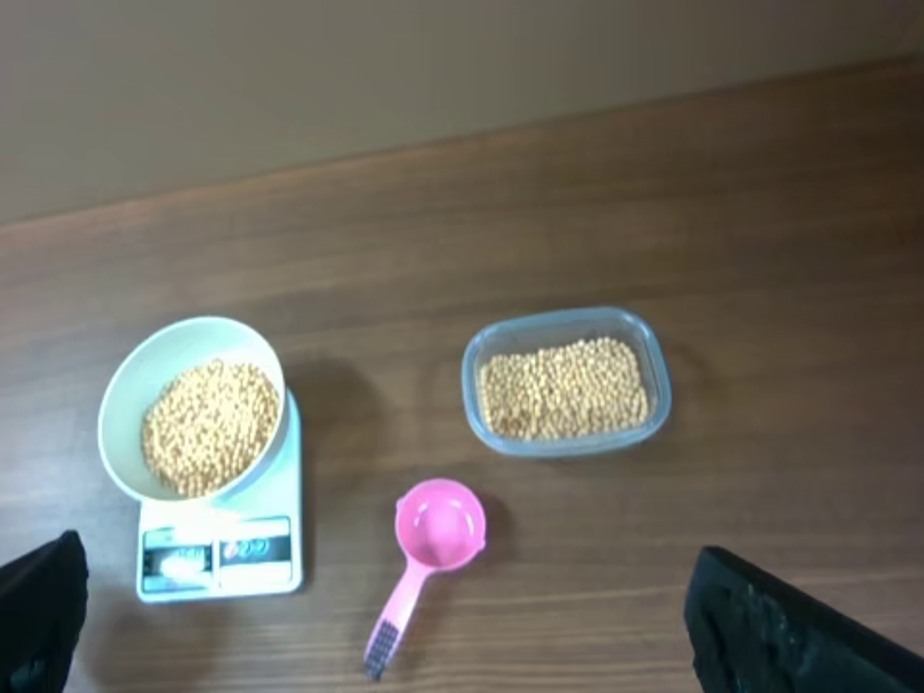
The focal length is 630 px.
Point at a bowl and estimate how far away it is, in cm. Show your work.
Location: (520, 335)
Edge pixels: (465, 398), (665, 369)
Span in the image = sqrt((665 - 465)^2 + (398 - 369)^2) = 202 px
Actual span ≈ 16.1 cm
Distance from the camera = focal length * actual span / span in the image = 630 * 16.1 / 202 = 50.2 cm
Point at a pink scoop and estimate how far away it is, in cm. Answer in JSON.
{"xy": [439, 513], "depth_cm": 52.8}
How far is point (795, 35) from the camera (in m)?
0.64
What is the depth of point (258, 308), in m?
0.69
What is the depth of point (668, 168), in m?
0.67
